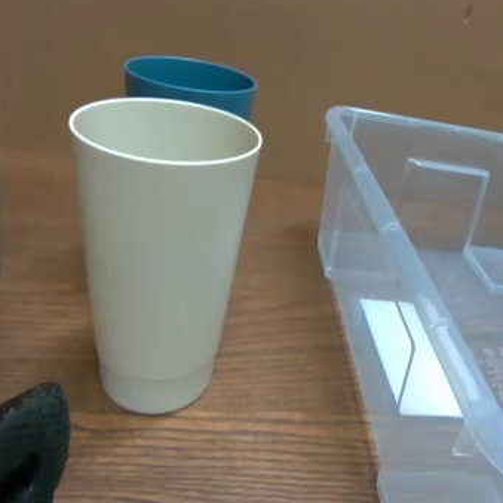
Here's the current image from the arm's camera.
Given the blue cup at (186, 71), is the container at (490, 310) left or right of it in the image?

right

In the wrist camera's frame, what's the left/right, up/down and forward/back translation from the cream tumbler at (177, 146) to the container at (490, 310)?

right by 242 mm; down by 119 mm; forward by 178 mm

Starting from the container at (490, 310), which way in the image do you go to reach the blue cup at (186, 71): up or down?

up

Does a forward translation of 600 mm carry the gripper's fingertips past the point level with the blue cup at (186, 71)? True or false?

true

